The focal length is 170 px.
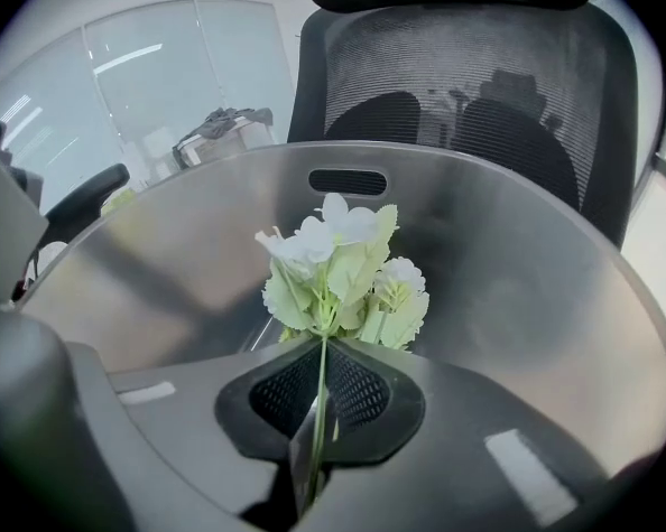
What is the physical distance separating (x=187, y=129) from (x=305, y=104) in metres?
1.806

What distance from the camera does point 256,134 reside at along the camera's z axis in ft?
4.789

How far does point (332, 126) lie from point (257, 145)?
6.604ft

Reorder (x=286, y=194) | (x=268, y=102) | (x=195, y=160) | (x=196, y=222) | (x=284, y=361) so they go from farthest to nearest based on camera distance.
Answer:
1. (x=268, y=102)
2. (x=195, y=160)
3. (x=286, y=194)
4. (x=196, y=222)
5. (x=284, y=361)

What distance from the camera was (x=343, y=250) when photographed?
10.7 centimetres

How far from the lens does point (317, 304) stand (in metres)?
0.109

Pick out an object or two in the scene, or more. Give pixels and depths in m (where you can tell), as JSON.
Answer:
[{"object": "basket wall", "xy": [506, 253]}, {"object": "flowers", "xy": [338, 269], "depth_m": 0.108}]

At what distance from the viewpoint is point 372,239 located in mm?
108

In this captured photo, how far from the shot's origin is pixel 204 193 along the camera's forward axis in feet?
0.447

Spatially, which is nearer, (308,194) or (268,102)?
(308,194)

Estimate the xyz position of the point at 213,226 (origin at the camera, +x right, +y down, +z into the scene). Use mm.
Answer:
(-134, -43, 162)

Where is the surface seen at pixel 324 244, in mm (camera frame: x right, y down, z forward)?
(-5, -14, 108)

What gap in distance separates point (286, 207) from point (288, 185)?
0.030 m

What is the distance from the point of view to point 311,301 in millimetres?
110

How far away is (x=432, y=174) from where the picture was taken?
0.126 m

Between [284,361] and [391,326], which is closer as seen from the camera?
[284,361]

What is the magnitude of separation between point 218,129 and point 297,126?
1193 millimetres

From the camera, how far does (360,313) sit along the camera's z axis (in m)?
0.114
